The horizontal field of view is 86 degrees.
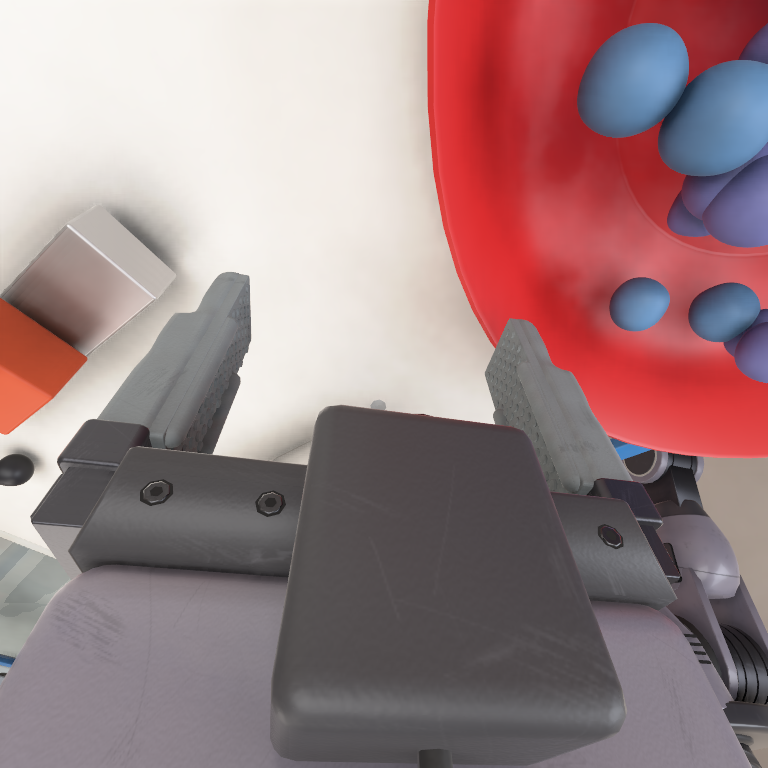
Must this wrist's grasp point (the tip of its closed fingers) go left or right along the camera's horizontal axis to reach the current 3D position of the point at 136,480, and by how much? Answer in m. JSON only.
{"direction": "left", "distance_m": 0.038}

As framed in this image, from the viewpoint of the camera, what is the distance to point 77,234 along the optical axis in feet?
0.646

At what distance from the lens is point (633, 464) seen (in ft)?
2.779

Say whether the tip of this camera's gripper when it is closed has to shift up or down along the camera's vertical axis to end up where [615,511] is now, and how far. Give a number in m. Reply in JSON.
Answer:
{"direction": "down", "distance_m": 0.046}

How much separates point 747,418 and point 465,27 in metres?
0.266

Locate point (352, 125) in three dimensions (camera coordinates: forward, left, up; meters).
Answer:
(0.206, 0.016, 0.130)

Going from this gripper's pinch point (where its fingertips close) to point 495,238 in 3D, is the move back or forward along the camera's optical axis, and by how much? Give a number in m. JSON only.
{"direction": "forward", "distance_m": 0.032}

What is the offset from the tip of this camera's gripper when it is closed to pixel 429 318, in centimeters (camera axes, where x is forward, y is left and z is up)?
(12.3, -3.3, 2.4)

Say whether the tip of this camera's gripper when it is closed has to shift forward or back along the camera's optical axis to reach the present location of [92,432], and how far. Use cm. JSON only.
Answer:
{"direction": "back", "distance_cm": 7.6}

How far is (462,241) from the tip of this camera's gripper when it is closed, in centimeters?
4.9

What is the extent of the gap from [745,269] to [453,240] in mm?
210

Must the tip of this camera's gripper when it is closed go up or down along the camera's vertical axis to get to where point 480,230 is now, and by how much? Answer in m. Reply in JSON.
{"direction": "up", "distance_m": 0.045}

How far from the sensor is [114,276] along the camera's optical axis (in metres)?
0.211

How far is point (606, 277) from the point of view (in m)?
0.237

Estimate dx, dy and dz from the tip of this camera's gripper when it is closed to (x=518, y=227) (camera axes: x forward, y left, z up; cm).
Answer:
(4.9, -7.0, 5.8)

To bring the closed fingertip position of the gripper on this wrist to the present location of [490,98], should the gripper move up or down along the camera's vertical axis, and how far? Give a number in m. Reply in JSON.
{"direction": "up", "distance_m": 0.095}

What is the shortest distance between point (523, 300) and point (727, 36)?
0.451 ft

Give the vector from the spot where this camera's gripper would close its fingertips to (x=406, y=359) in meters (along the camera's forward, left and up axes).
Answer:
(0.146, -0.019, -0.003)

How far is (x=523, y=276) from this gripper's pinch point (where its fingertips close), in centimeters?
9.9

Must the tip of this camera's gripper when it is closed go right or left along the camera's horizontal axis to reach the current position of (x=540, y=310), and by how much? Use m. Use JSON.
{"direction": "right", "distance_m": 0.087}
